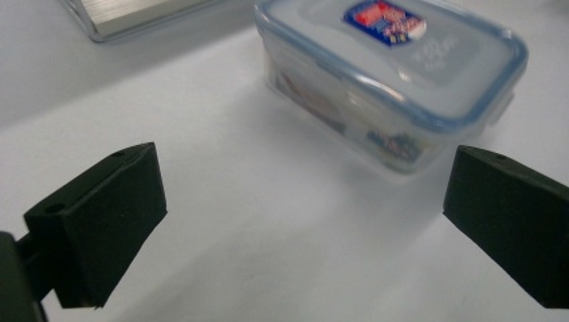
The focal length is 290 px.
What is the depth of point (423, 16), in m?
0.157
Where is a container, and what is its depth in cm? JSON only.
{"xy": [392, 83], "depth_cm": 12.9}
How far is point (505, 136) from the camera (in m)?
0.181
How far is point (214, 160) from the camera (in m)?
0.155
